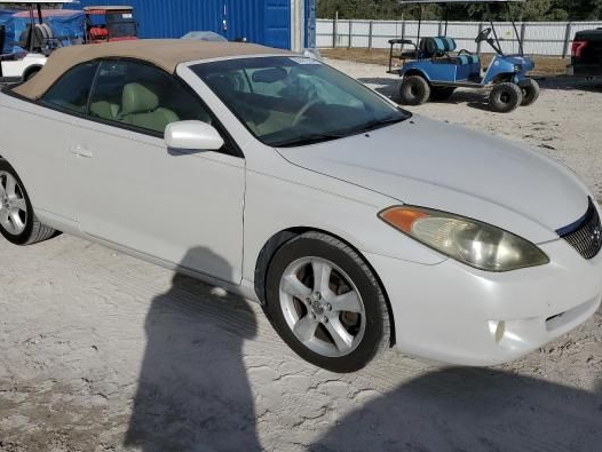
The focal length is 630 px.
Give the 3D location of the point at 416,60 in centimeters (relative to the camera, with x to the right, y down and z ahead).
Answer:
(229, -331, 1252)

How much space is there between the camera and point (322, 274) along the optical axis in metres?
2.93

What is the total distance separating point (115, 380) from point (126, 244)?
96 cm

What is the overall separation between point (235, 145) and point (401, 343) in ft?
4.15

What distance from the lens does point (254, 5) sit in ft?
62.9

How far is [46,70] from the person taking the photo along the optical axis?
4.34m

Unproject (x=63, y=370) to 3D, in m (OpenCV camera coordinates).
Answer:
(-1.19, 0.72, 3.12)

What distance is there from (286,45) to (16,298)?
55.5 feet

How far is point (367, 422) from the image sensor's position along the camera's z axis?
2.73m

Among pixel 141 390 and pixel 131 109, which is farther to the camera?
pixel 131 109

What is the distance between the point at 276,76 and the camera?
3.87 m

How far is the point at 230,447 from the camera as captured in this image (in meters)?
2.57

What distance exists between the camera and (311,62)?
4278mm

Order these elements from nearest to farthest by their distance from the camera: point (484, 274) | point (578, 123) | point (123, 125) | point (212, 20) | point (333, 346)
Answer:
point (484, 274)
point (333, 346)
point (123, 125)
point (578, 123)
point (212, 20)

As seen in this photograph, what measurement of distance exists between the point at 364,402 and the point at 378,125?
1.65 meters

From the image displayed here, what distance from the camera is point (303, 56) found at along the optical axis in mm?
4353

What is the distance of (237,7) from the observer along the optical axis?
1971cm

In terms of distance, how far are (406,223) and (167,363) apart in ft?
4.66

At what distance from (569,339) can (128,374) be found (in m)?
2.29

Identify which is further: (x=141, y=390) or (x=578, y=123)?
(x=578, y=123)

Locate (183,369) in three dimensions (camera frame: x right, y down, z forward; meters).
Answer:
(-0.59, 0.71, 3.13)

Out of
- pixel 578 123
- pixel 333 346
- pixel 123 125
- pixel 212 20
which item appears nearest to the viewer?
pixel 333 346

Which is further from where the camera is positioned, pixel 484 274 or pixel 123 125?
pixel 123 125
